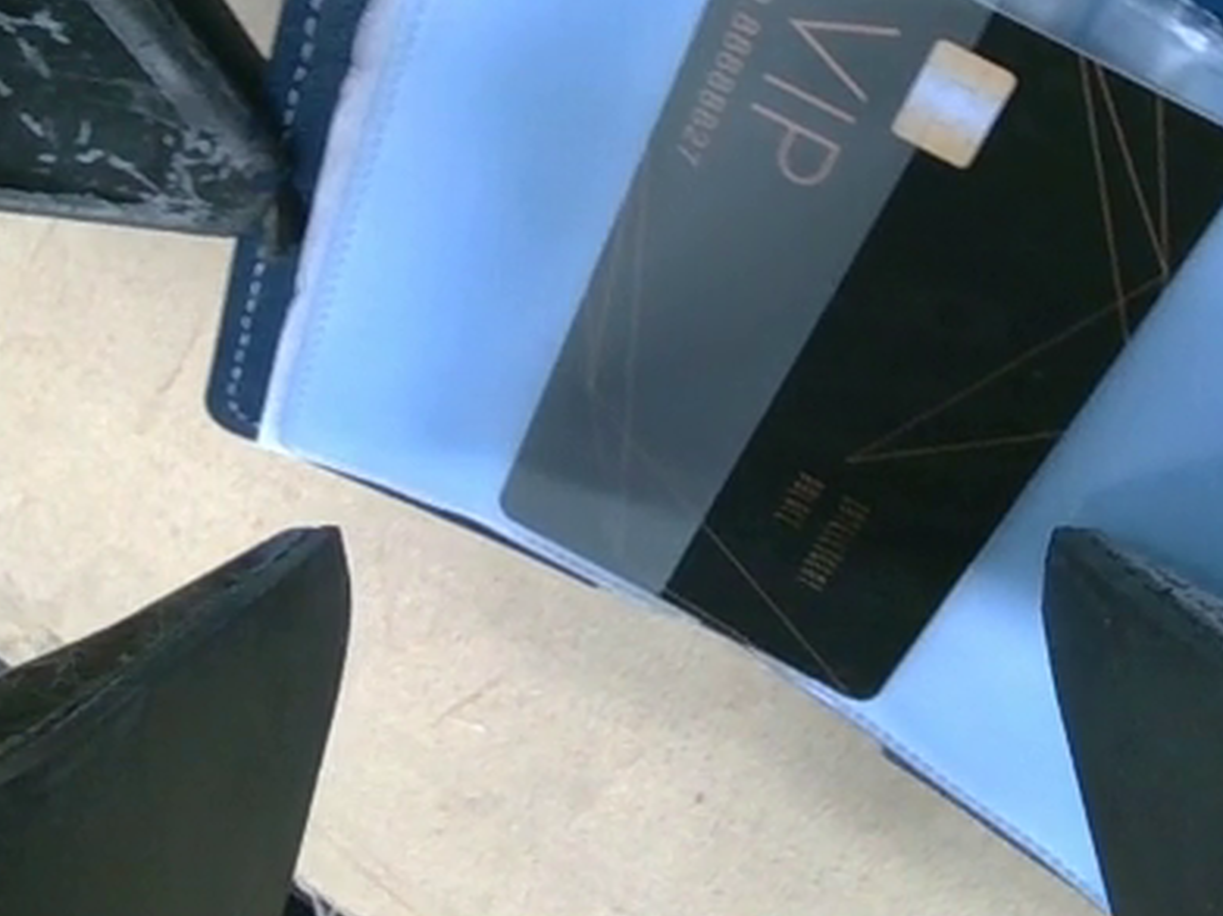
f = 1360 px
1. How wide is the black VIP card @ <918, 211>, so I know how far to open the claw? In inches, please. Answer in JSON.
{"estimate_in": 2.1}
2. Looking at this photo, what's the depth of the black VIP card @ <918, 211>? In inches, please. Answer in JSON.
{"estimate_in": 5.5}
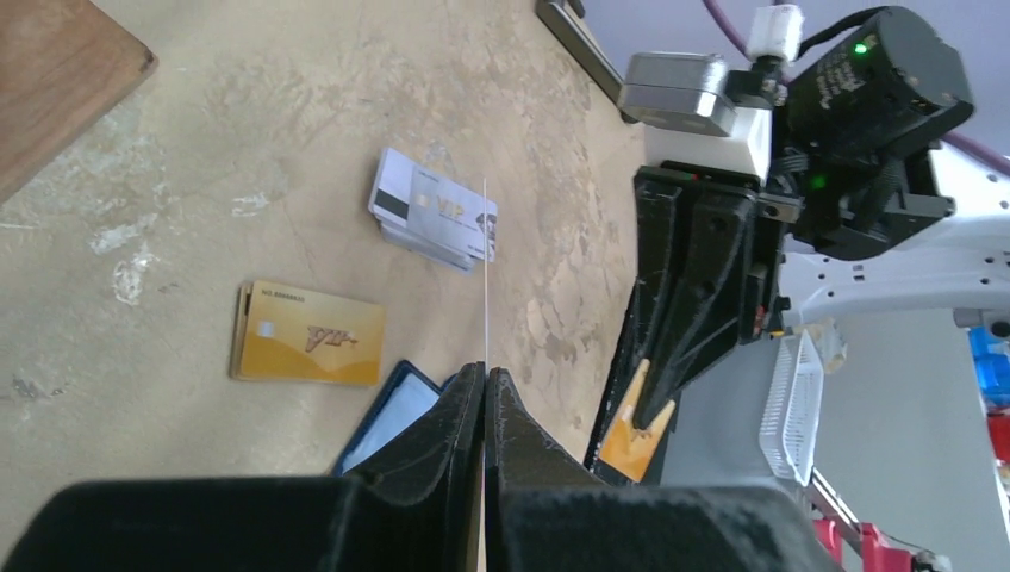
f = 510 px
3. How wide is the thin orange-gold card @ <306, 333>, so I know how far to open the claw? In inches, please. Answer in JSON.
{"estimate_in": 2.1}
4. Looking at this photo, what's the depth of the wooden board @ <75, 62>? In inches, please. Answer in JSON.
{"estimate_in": 9.7}
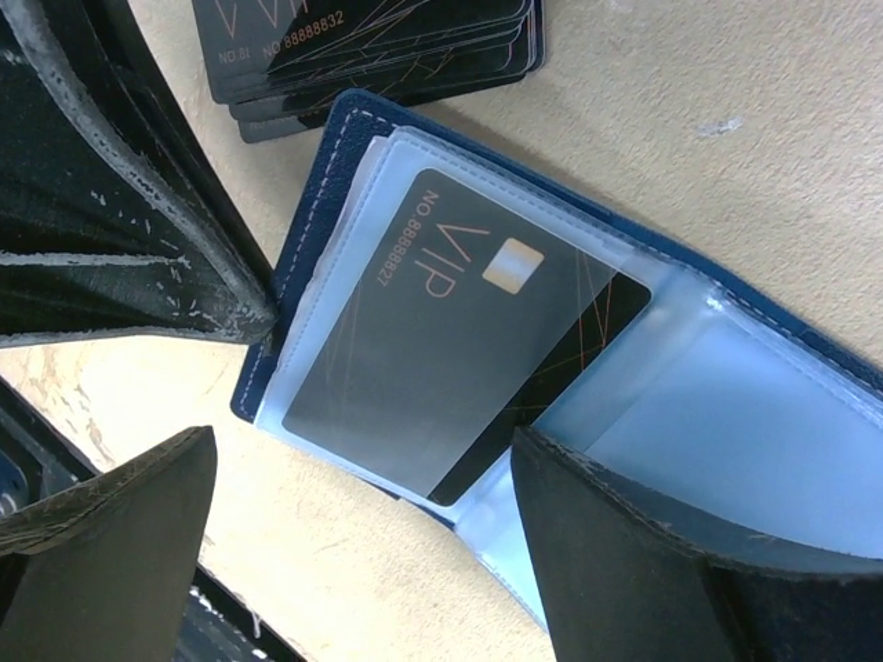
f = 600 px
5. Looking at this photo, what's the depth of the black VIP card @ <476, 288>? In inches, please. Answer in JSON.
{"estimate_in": 5.0}
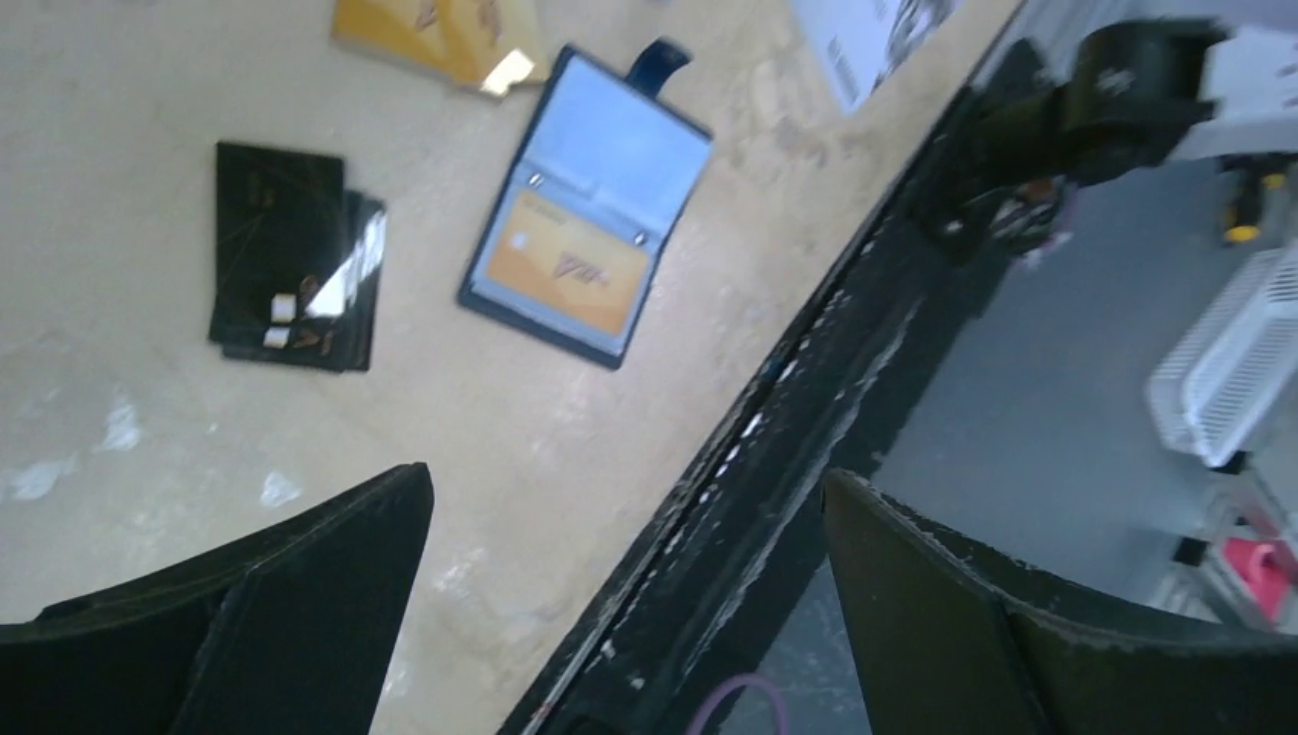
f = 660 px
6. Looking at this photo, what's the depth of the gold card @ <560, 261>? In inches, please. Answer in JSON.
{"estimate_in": 14.5}
